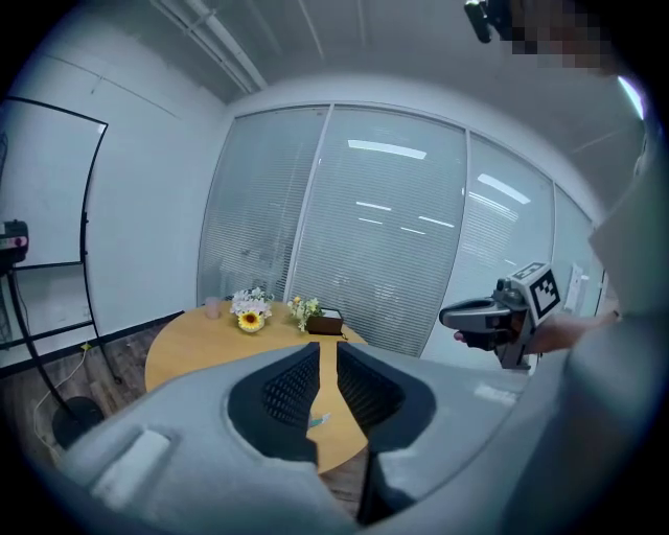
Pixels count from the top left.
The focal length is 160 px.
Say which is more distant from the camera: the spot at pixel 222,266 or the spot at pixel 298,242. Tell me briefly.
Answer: The spot at pixel 222,266 is further.
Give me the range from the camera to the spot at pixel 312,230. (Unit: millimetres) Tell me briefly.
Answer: I'd estimate 1126 mm.
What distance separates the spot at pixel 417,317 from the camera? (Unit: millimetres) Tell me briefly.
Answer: Around 1016 mm.
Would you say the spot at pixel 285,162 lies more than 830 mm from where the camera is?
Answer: Yes
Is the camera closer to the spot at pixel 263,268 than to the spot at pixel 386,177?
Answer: No
